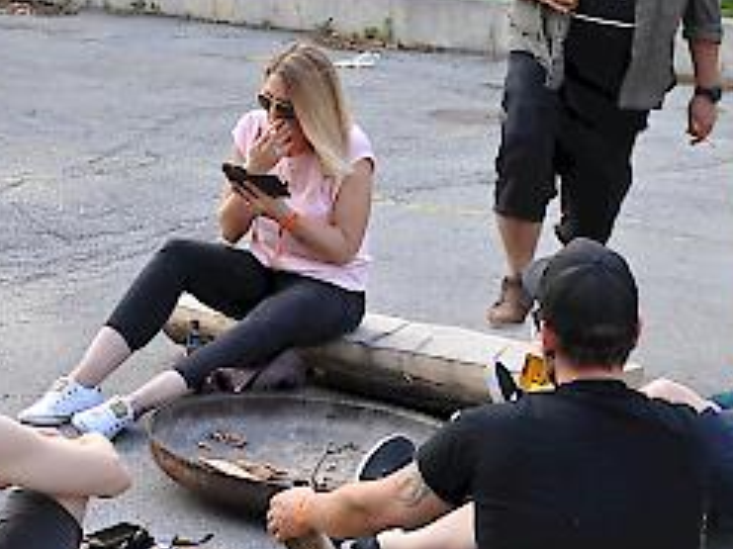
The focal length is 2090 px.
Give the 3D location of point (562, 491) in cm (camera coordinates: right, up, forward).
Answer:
(37, -41, 394)

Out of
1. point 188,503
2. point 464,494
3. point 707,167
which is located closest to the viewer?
point 464,494

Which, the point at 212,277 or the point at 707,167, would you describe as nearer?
the point at 212,277

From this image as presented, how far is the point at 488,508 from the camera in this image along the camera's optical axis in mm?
4013

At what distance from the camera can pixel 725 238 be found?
899cm

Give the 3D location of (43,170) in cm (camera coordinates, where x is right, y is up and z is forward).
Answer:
(-149, 48, 967)

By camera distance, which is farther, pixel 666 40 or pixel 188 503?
pixel 666 40

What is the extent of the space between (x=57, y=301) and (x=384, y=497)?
3393mm

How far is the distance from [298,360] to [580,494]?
252 cm

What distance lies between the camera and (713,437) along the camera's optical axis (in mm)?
5144

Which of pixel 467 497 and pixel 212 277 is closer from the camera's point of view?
pixel 467 497

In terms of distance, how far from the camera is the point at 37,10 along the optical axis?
1530cm

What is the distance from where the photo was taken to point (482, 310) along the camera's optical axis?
763cm

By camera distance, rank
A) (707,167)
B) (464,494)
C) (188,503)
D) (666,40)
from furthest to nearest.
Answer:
1. (707,167)
2. (666,40)
3. (188,503)
4. (464,494)

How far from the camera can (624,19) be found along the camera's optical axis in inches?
267

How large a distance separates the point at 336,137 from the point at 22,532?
2305 mm

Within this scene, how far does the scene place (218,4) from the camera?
1503cm

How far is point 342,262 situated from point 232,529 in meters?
1.19

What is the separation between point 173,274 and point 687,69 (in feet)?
24.4

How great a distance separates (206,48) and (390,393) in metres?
7.74

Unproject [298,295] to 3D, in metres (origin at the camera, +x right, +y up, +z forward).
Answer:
(-0.20, -0.06, 6.31)

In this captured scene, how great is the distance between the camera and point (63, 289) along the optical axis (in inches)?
300

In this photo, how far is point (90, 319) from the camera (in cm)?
726
